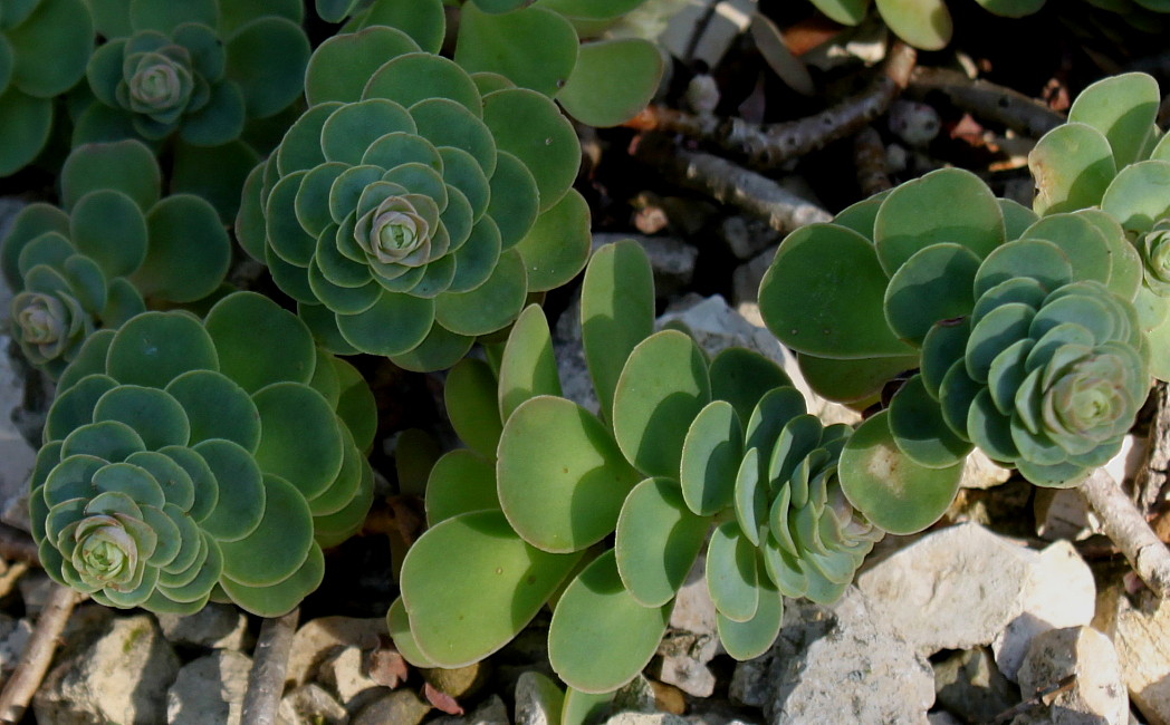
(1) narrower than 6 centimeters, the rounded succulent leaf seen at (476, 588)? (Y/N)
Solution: Y
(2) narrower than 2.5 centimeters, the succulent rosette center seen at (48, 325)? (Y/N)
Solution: Y
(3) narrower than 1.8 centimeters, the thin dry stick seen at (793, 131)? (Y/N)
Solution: Y
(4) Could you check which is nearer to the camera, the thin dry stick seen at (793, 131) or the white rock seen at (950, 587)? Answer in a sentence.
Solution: The thin dry stick seen at (793, 131) and the white rock seen at (950, 587) differ in depth, and the closer of them is the white rock.
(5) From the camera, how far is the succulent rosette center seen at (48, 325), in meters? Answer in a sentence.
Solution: Measured from the camera, the succulent rosette center seen at (48, 325) is 0.249 meters away.
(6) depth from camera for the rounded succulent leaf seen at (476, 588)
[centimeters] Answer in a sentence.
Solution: In this image, the depth of the rounded succulent leaf seen at (476, 588) is roughly 23.9 centimeters.
